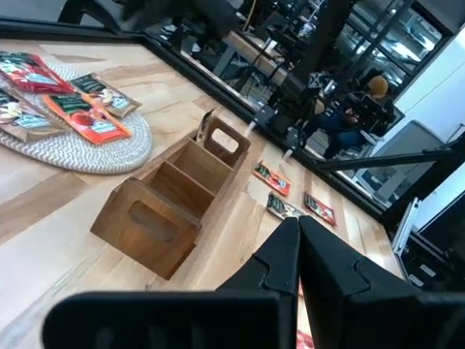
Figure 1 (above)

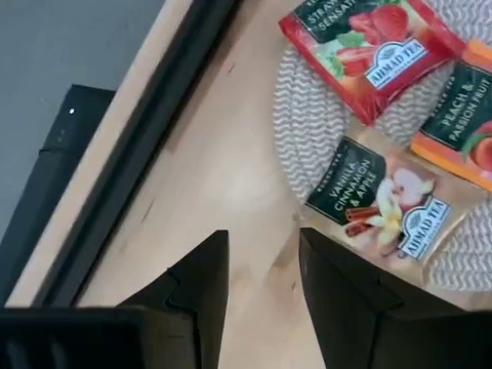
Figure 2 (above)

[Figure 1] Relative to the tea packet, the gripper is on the right.
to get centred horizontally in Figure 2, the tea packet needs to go left.
